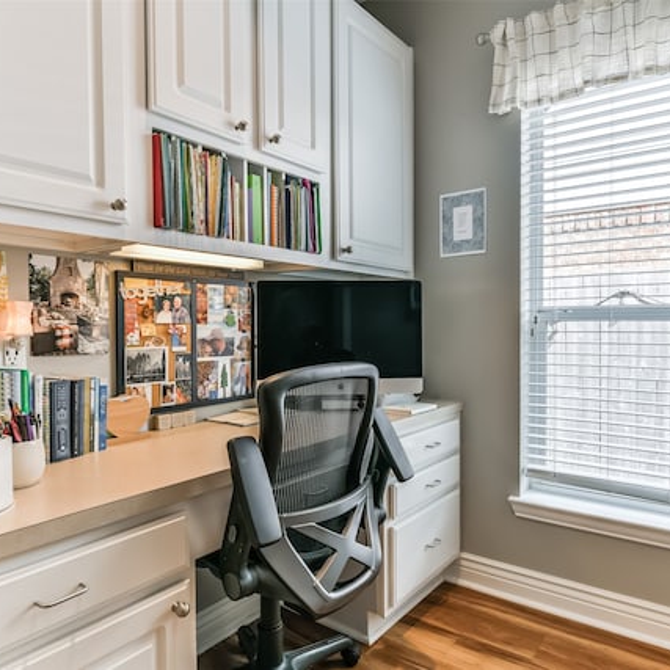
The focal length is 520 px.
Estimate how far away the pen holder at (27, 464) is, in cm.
117.3
